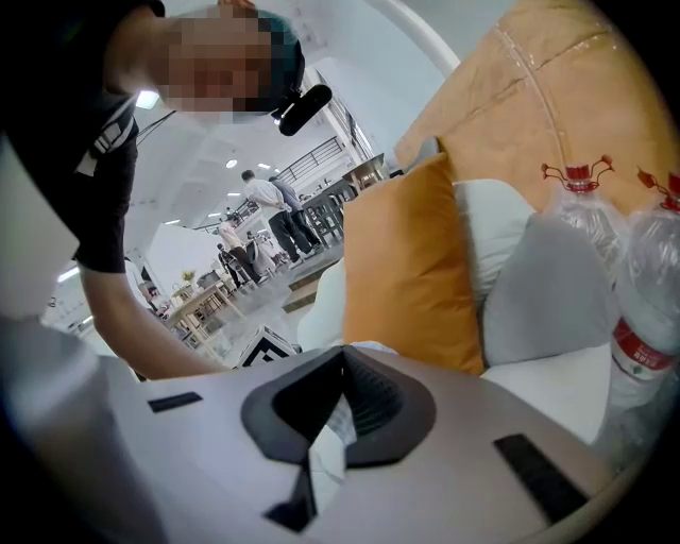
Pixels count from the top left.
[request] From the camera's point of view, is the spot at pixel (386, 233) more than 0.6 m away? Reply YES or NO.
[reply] NO.
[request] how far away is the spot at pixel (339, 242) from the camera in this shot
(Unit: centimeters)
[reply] 225.4 cm.
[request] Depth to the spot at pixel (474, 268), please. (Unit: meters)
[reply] 0.312 m.
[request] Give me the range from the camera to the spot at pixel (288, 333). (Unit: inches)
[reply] 56.3 in.
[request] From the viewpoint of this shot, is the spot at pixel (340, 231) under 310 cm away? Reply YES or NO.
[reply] YES.
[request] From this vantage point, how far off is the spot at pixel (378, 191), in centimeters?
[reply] 40.1 cm.
